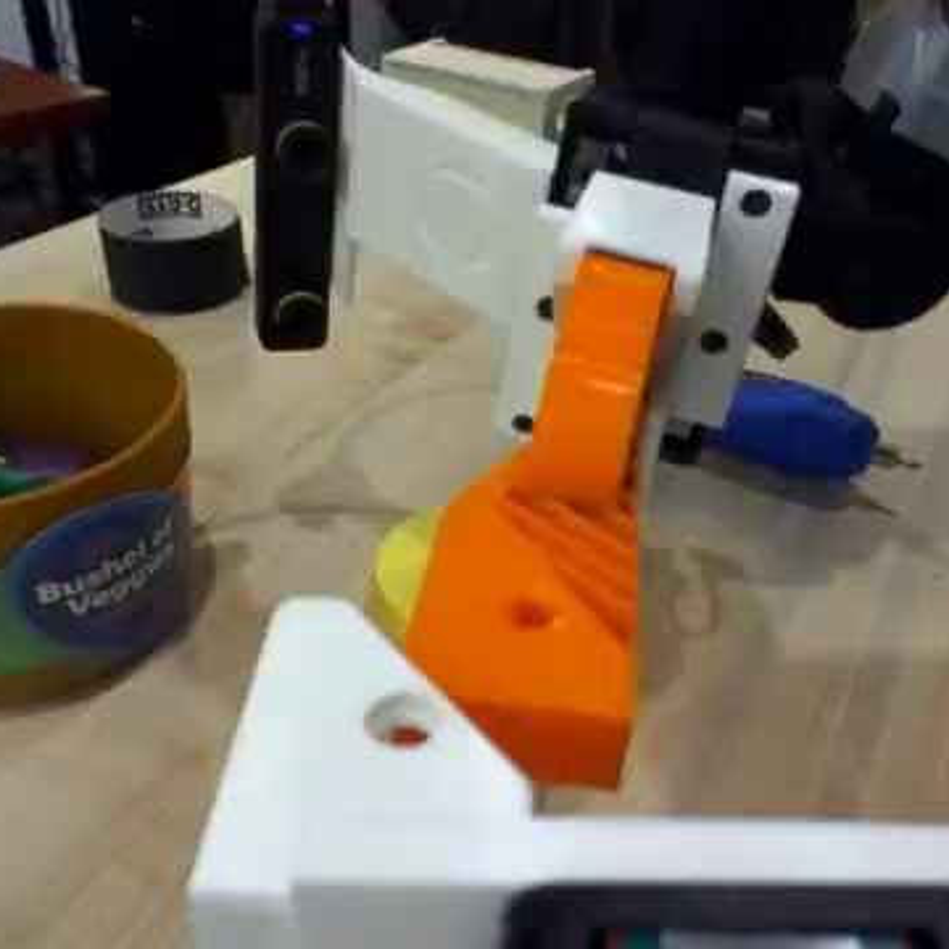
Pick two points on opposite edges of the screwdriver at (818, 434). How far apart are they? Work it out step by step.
True span ~ 4.5 cm
Opposite edges: (804, 477), (832, 392)
Span in the image = sqrt((832 - 804)**2 + (477 - 392)**2) = 89 px
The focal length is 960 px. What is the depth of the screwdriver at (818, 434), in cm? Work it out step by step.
Distance from the camera = focal length * true span / span in the image = 960 * 4.5 / 89 = 48.5 cm
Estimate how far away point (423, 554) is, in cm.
40.5
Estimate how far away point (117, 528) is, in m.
0.321
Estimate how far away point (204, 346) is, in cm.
56.4
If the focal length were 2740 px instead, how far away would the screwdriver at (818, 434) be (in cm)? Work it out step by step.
Distance from the camera = focal length * true span / span in the image = 2740 * 4.5 / 89 = 138.5 cm
